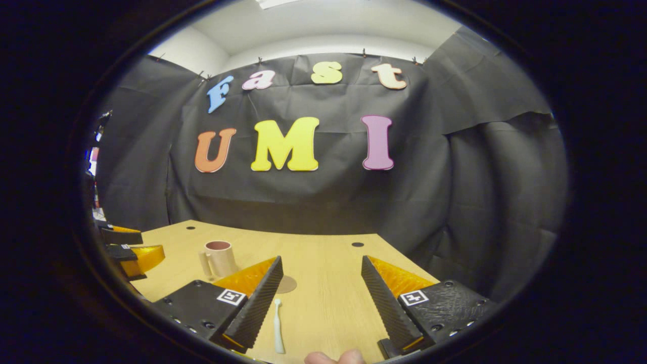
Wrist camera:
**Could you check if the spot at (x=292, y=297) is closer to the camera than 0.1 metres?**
No.

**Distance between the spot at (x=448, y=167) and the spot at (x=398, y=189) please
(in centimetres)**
32.1 centimetres.

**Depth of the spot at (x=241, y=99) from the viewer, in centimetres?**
87.6 centimetres.

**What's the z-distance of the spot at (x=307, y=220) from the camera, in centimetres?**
75.4 centimetres.

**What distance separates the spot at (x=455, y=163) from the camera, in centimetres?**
62.0 centimetres.

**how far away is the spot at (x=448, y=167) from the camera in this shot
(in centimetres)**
65.5 centimetres.

